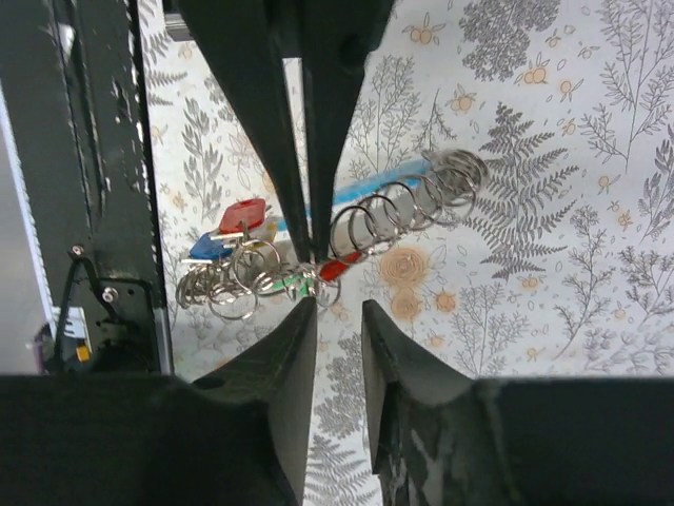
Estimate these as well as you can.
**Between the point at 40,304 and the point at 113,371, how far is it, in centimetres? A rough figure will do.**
13 centimetres

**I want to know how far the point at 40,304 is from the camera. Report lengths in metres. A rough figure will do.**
0.43 metres

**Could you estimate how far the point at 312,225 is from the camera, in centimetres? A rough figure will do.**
15 centimetres

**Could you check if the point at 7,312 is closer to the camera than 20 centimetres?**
No

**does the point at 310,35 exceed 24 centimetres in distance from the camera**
No

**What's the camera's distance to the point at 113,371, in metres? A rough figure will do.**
0.39 metres

